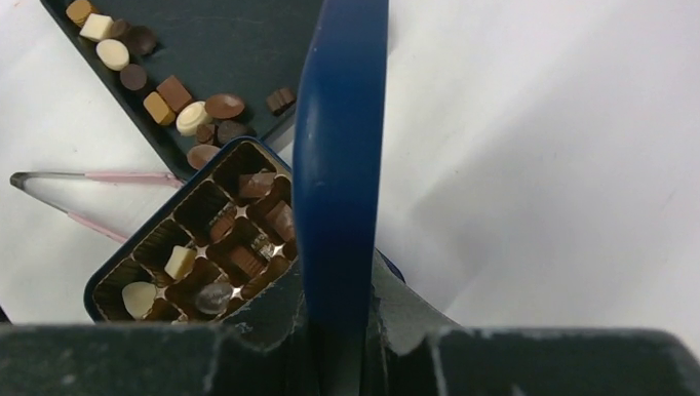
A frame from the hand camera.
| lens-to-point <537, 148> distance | 36.6 cm |
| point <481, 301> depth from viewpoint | 34.0 cm |
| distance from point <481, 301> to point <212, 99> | 28.9 cm |
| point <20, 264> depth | 40.6 cm |
